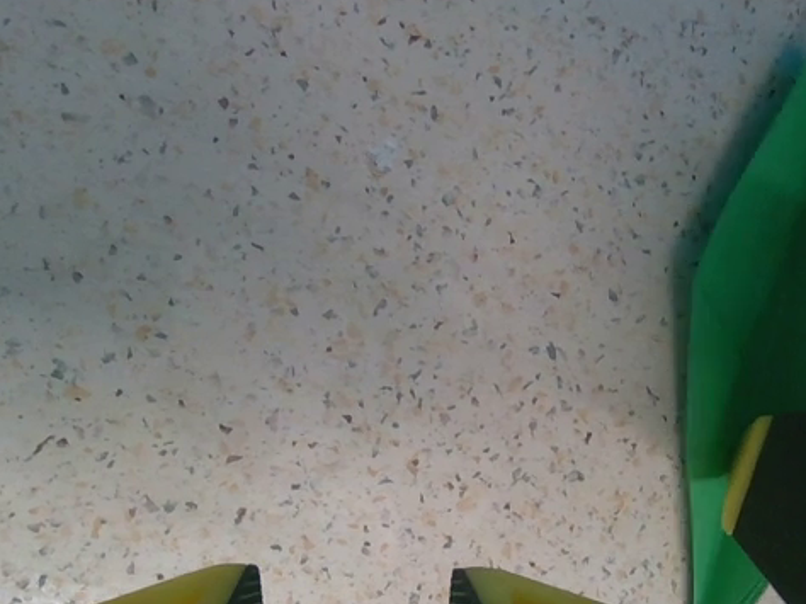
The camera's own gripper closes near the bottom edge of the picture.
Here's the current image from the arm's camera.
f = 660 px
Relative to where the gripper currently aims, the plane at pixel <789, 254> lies 136 millimetres to the right and 7 millimetres up.
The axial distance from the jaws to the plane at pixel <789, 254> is 134 millimetres.
